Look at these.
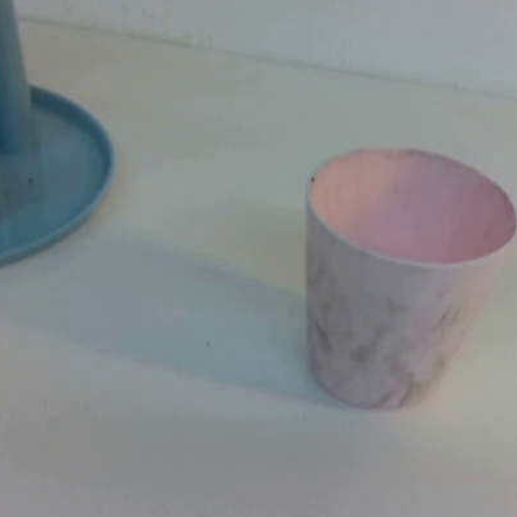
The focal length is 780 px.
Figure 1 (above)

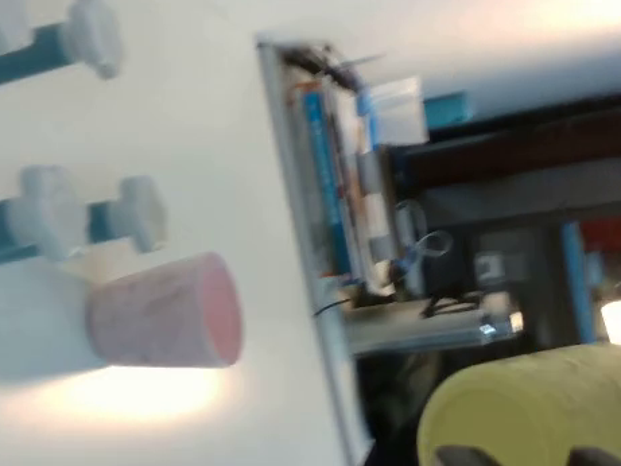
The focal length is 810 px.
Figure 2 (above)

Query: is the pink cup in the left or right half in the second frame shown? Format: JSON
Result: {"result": "left"}
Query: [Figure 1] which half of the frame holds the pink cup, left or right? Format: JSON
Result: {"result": "right"}
